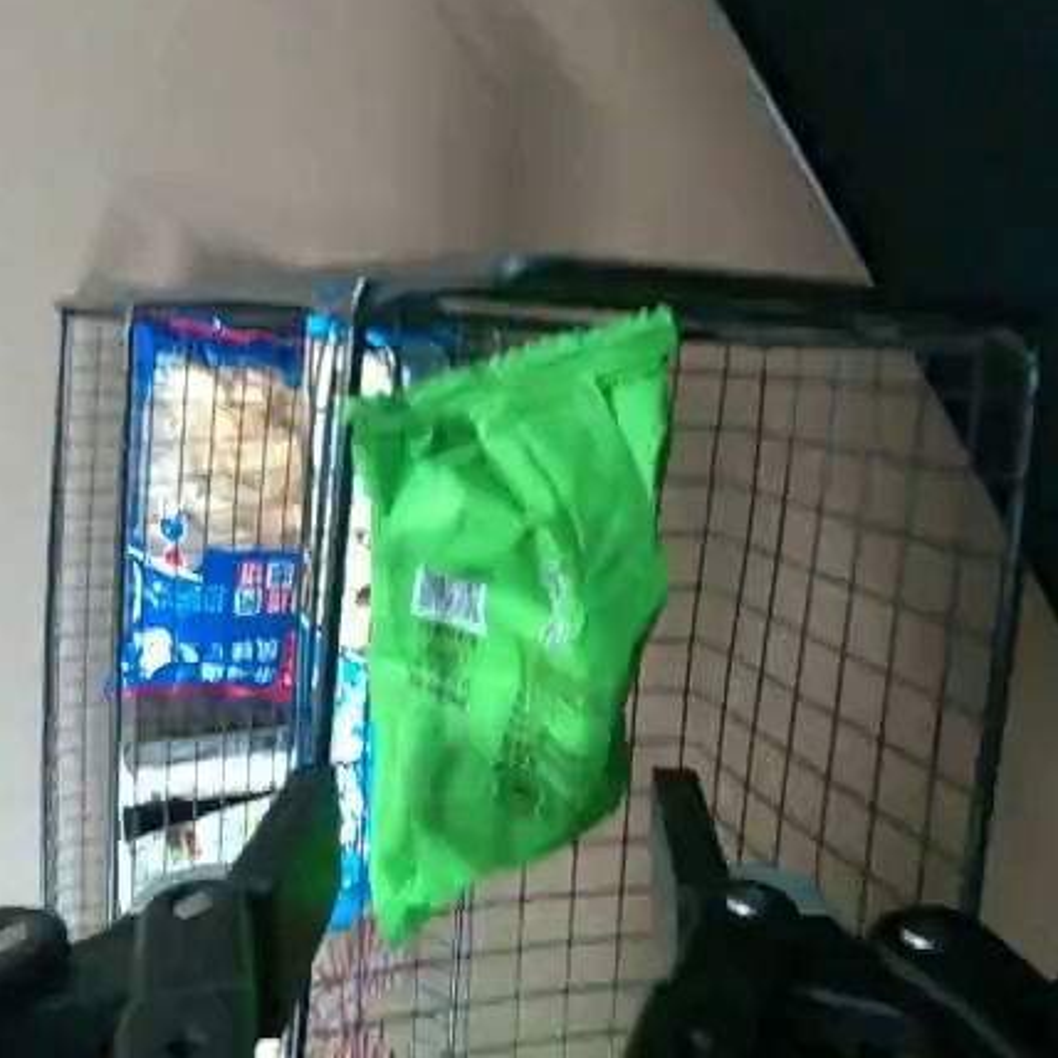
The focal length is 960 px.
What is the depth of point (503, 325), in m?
0.267
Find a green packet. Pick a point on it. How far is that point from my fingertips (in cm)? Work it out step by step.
Where the fingertips would meet: at (499, 804), depth ≈ 15.6 cm
Green packet: at (512, 470), depth ≈ 15.4 cm
Ahead = object depth - fingertip depth = 15.4 - 15.6 = -0.2 cm
Right of the fingertips ≈ 0.2 cm
Down from the fingertips ≈ -5.4 cm
Total distance = sqrt(ahead^2 + right^2 + down^2) = sqrt((-0.2)^2 + 0.2^2 + (-5.4)^2) = 5.4 cm
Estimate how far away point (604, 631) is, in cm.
15.6
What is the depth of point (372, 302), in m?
0.190
